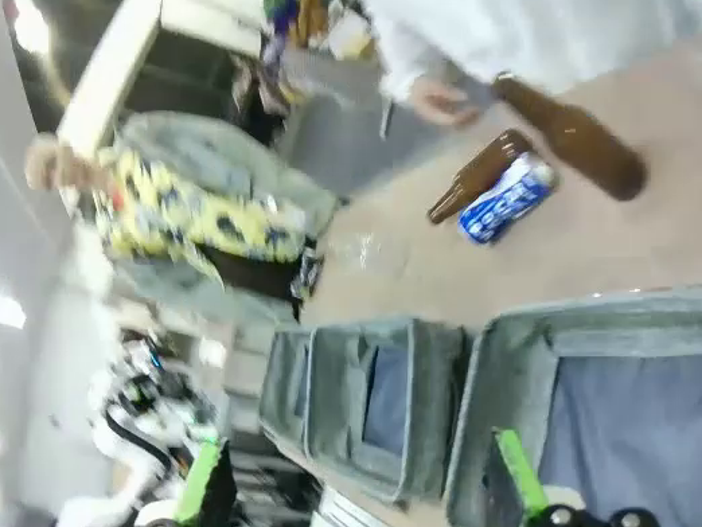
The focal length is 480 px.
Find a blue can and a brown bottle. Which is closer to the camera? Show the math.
Blue can: pixel (525, 186), depth ≈ 52.6 cm
Brown bottle: pixel (581, 141), depth ≈ 37.2 cm
Comparison: 37.2 < 52.6
Answer: brown bottle
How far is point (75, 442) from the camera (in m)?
4.935
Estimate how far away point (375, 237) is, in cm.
94.8
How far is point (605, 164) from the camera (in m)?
0.388
